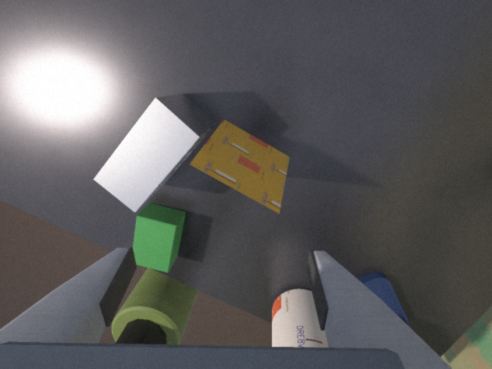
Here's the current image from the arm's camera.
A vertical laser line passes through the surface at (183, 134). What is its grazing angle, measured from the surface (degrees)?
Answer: 90
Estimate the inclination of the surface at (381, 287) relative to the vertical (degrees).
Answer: 90
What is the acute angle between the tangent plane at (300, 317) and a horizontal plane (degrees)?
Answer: 90
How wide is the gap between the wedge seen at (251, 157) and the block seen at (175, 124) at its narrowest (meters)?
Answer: 0.005
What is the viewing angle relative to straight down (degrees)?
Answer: 20
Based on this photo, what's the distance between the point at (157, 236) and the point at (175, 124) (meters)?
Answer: 0.134
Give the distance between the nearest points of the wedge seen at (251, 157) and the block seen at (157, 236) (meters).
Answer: 0.089
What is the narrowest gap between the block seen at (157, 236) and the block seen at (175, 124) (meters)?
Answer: 0.025
